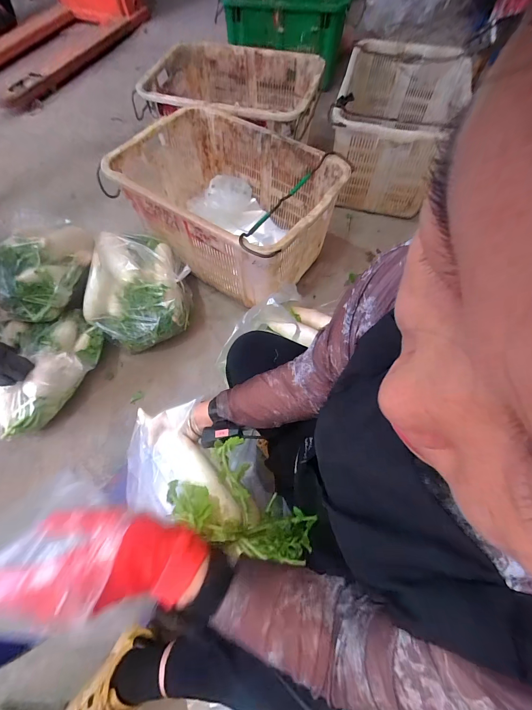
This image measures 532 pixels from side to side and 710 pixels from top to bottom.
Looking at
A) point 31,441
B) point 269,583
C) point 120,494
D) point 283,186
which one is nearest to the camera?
point 269,583

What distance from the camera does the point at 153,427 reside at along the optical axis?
537 millimetres

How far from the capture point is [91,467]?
89.0 cm

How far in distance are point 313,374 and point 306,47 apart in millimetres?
1742

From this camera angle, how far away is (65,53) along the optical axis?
1.849 m

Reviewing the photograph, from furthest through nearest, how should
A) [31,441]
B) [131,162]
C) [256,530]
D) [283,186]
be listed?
1. [283,186]
2. [131,162]
3. [31,441]
4. [256,530]

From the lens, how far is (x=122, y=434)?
92.4cm

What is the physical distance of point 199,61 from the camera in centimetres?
120.3

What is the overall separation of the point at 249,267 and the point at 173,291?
0.811 feet

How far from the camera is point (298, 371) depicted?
46.5 centimetres

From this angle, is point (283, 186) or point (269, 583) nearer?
point (269, 583)

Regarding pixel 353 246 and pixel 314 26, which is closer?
pixel 353 246

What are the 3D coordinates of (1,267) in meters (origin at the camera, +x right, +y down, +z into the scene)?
(-0.697, -0.231, 0.786)

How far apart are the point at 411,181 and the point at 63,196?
1394 mm

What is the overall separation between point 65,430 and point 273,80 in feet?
5.152

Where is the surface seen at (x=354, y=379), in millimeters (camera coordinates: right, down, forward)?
(93, 26, 313)

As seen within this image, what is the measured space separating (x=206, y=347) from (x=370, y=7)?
79.89 inches

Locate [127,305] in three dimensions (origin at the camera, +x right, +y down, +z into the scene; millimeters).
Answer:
(-413, -147, 892)

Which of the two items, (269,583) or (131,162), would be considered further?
(131,162)

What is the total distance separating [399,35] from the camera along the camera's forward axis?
64.05 inches

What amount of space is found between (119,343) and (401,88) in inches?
60.23

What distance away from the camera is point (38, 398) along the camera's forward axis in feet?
2.632

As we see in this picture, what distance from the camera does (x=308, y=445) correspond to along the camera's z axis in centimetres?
53.5
